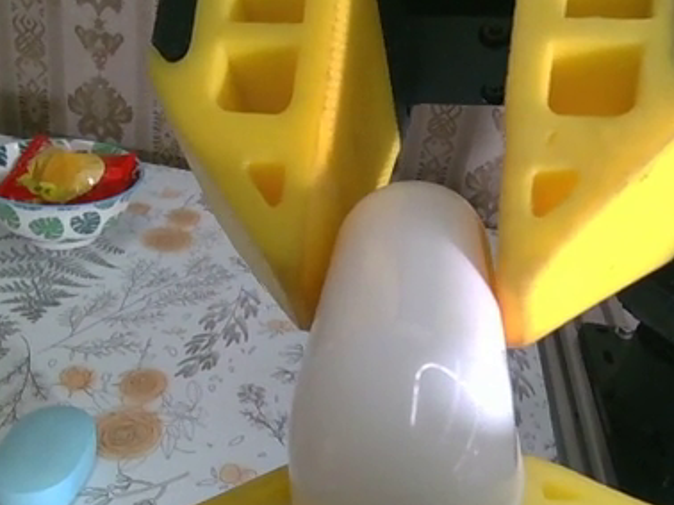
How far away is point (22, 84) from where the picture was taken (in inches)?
29.54

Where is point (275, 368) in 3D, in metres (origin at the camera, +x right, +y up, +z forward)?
(-0.039, -0.076, 0.466)

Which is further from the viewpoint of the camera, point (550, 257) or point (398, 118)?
point (398, 118)

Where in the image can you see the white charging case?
(407,386)

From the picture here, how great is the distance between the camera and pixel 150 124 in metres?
0.750

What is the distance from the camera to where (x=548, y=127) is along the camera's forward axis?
0.077 metres

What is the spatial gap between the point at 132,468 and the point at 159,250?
0.736 ft

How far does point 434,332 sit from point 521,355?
1.551 feet

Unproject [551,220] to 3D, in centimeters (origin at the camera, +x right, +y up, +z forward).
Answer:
(2.4, 0.4, 7.5)

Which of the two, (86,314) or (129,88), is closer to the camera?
(86,314)

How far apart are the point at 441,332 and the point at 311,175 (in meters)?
0.031

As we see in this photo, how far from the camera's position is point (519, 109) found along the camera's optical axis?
79mm

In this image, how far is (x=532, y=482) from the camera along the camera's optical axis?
0.075 metres

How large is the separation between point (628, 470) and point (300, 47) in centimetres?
40.6

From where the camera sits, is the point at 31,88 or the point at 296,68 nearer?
the point at 296,68

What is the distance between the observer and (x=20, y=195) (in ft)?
1.750

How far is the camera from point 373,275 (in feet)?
0.233

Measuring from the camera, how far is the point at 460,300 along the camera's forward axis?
0.068m
